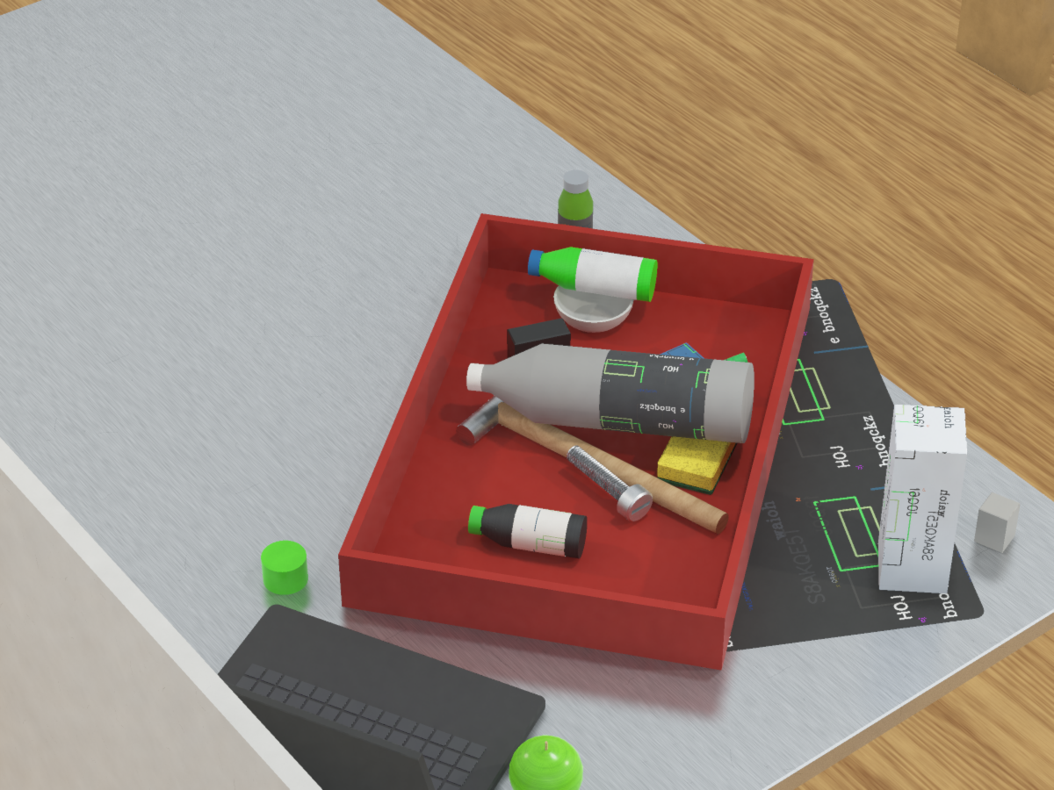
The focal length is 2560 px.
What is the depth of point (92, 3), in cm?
355.1
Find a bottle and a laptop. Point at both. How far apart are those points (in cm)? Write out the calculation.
Bottle: at (530, 528), depth ≈ 268.3 cm
Laptop: at (377, 701), depth ≈ 253.9 cm
Offset across the image ≈ 22.4 cm
Depth offset = 268.3 - 253.9 = 14.4 cm
Distance = √(offset across the image² + depth offset²) = √(22.4² + 14.4²) = 26.6 cm
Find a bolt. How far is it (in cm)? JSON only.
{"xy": [625, 495], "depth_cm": 272.3}
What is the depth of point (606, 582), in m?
2.677
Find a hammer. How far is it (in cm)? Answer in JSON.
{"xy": [614, 464], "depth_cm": 278.0}
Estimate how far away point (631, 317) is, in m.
3.014
